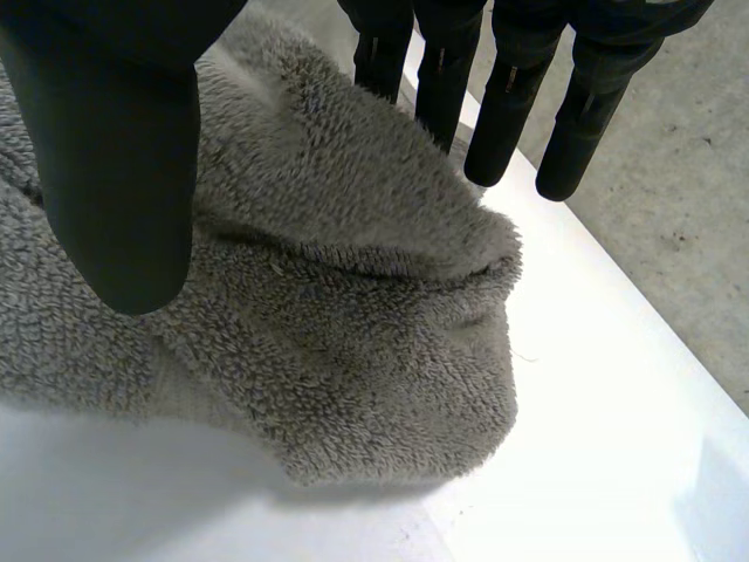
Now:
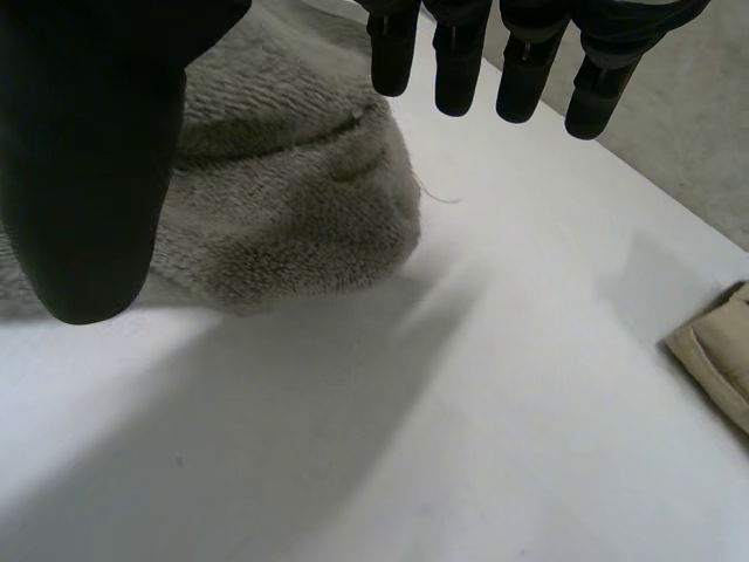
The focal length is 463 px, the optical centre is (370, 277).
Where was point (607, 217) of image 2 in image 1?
[675, 412]
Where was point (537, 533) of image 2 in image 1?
out of view
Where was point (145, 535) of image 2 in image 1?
out of view
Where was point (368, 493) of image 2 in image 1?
out of view
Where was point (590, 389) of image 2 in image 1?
out of view
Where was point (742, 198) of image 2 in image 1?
out of view
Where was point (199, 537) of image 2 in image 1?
out of view
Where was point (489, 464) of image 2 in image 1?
out of view
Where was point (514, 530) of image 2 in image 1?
out of view
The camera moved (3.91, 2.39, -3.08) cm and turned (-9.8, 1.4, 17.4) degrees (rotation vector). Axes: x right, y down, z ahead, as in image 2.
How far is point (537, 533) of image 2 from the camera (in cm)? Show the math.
In image 1: out of view, so can't triangulate
Depth by eye ≈ 18.2 cm
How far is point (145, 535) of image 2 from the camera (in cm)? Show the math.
In image 1: out of view, so can't triangulate
Depth by eye ≈ 13.1 cm
